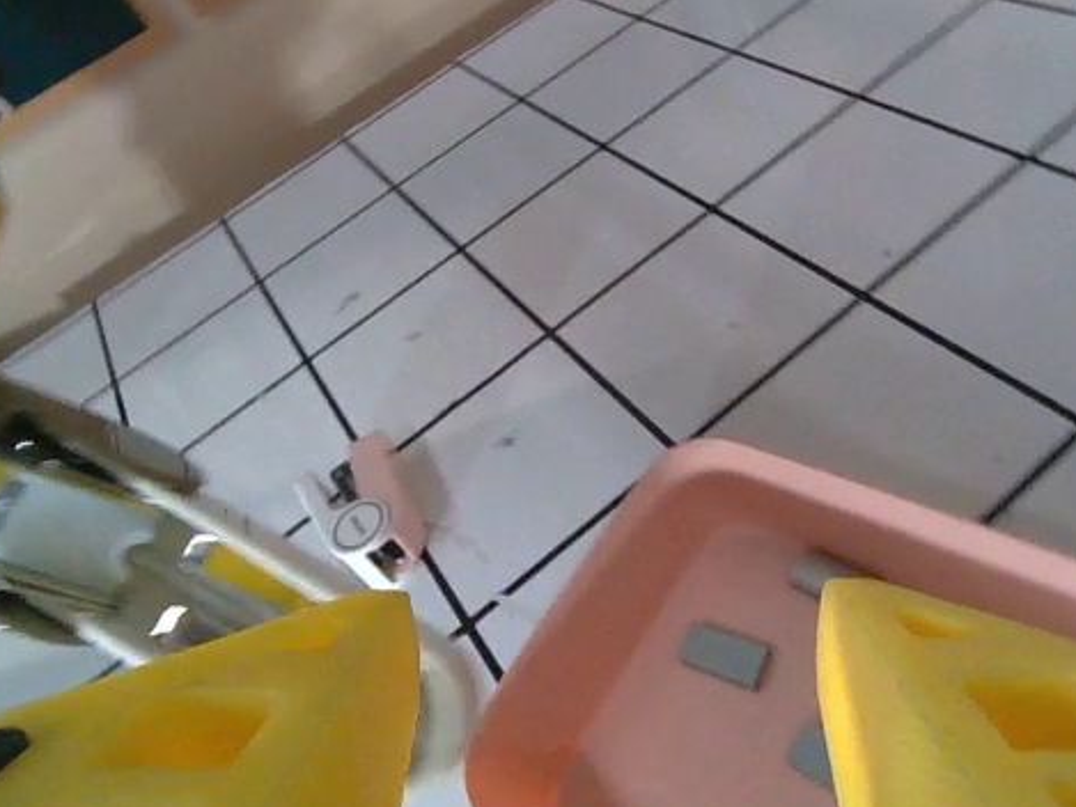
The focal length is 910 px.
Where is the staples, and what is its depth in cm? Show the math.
Location: (723, 654)
Edges: (684, 639), (766, 670)
Apparent size = sqrt((766 - 684)^2 + (670 - 639)^2) = 88 px
Physical size: about 2.7 cm
Depth = focal length * physical size / apparent size = 910 * 2.7 / 88 = 27.9 cm
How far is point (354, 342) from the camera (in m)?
0.47
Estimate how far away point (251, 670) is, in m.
0.07
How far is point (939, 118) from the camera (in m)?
0.43
